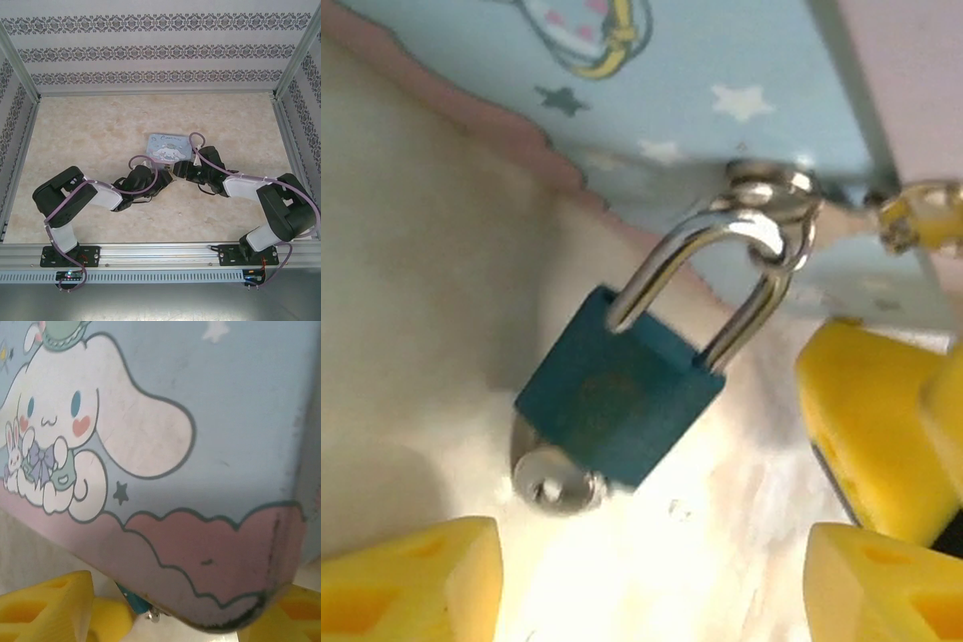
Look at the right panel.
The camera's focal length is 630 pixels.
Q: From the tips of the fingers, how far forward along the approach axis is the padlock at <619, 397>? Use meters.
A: The padlock at <619, 397>: 0.010 m.
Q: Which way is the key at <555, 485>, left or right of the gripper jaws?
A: Hmm, left.
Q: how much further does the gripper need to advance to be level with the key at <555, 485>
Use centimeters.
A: 1.3 cm in the pointing direction.
